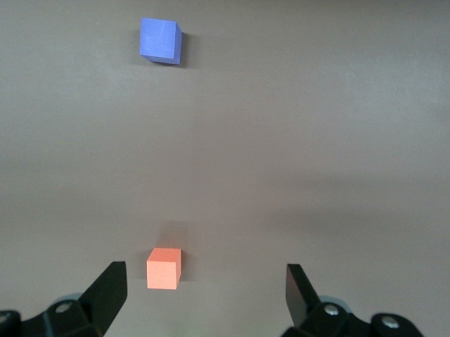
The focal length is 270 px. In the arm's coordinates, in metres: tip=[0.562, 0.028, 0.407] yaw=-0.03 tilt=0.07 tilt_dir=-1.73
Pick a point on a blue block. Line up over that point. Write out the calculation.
Blue block: at (159, 34)
Going straight down, the gripper lands at: (221, 163)
Gap right in the image ≈ -0.099 m
Gap up in the image ≈ 0.232 m
Image right, in the arm's axes = (cos(yaw), sin(yaw)) = (cos(-0.03), sin(-0.03)) = (1.000, -0.030)
Image up, in the arm's axes = (-sin(yaw), cos(yaw)) = (0.030, 1.000)
Move = gap right × image right + gap up × image up = -0.099 × (1.000, -0.030) + 0.232 × (0.030, 1.000) = (-0.092, 0.235) m
Goal = tip + move = (0.562, 0.028) + (-0.092, 0.235) = (0.470, 0.263) m
Length of the move = √((-0.092)² + 0.235²) = 0.252 m
Lined up before the move (within 0.02 m)? 0.252 ≥ 0.02, so no
